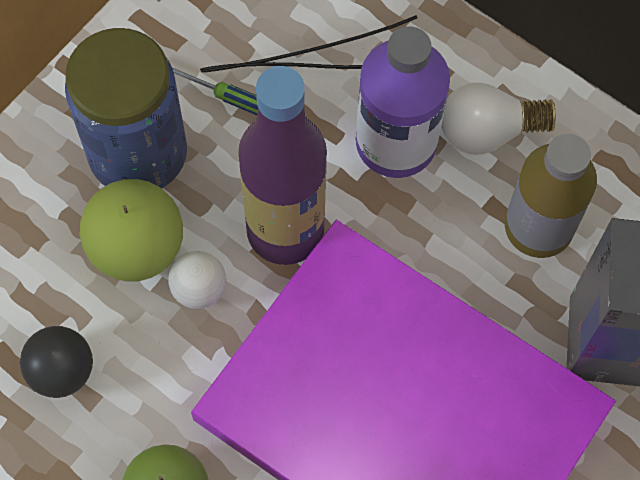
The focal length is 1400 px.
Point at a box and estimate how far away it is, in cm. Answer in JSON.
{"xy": [394, 382], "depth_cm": 100.6}
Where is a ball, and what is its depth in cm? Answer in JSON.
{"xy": [197, 280], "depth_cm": 101.7}
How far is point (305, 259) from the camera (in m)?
1.068
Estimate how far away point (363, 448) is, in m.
0.988
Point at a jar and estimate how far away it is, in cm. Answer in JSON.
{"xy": [126, 107], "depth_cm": 96.5}
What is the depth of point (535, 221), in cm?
101.2
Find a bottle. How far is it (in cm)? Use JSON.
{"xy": [551, 197], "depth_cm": 97.9}
